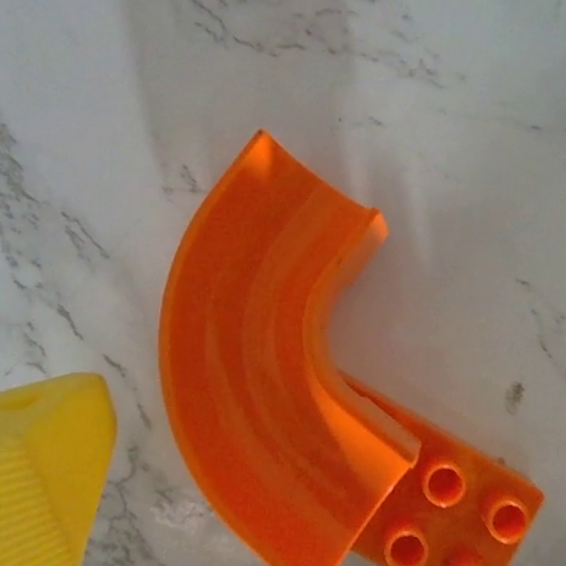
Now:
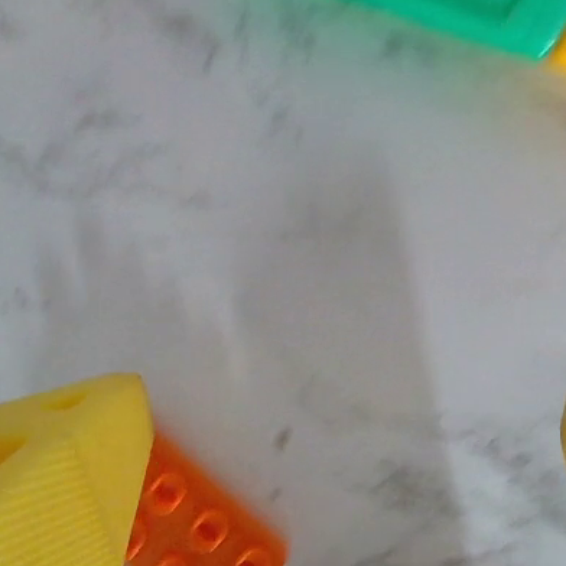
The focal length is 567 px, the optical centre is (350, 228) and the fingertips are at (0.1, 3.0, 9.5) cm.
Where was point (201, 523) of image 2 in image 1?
[434, 473]
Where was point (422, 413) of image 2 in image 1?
out of view
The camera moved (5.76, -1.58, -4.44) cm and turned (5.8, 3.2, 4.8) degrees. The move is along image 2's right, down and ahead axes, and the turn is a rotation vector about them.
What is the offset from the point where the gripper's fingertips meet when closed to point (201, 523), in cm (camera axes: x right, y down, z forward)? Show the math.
Match in image 1: (434, 473)
Lens distortion: small
Corrected for the turn = (434, 473) rotated by (-5.8, -3.2, -4.8) degrees = (429, 535)
Shift in x = 429 - 201 = 228 px
Pixels from centre = 429 - 350 = 79 px
Depth = (focal length * move right - pixels from centre * move ahead) / shift = (567 * 5.76 - 79 * (-4.44)) / 228 = (3265.92 - (-350.76)) / 228 = 3616.68 / 228 = 15.9 cm
Right of the camera = (x - centre x) * depth / focal length = (201 - 350) * 15.9 / 567 = -4.2 cm
Down from the camera = (y - centre y) * depth / focal length = (523 - 228) * 15.9 / 567 = 8.3 cm
Offset = (right, down, depth) - fingertips = (-4.2, 8.3, 15.9) - (0.1, 3.0, 9.5) = (-4.3, 5.3, 6.4) cm
Between the fingers? no
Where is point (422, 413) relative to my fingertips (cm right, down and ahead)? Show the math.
Match in image 1: out of view, so can't triangulate
Depth by eye ~ 18.4 cm
Right of the camera = (x - centre x) * depth / focal length = (422 - 350) * 18.4 / 567 = 2.3 cm
Down from the camera = (y - centre y) * depth / focal length = (413 - 228) * 18.4 / 567 = 6.0 cm
Offset = (right, down, depth) - fingertips = (2.3, 6.0, 18.4) - (0.1, 3.0, 9.5) = (2.2, 3.0, 8.9) cm
Between the fingers? no
